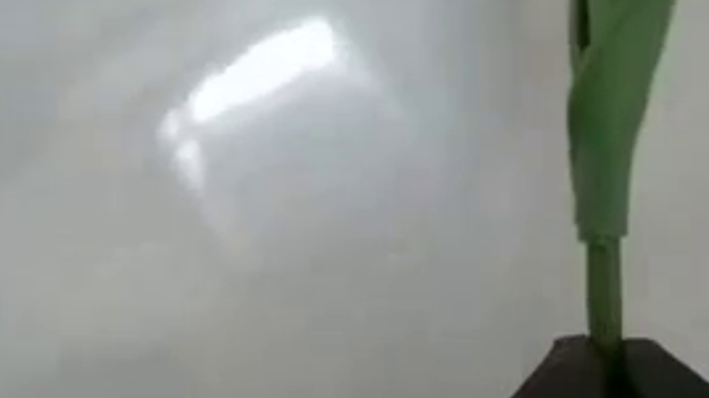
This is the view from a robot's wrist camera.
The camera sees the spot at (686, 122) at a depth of 163 mm.
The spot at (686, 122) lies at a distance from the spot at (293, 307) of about 84 mm.
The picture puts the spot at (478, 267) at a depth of 158 mm.
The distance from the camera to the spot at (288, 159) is 158 mm.
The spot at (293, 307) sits 156 mm from the camera.
